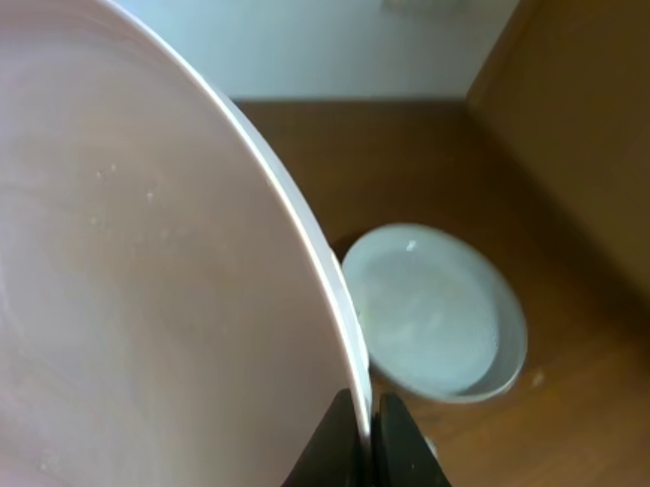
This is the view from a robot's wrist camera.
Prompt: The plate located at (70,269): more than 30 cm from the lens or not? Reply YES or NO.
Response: NO

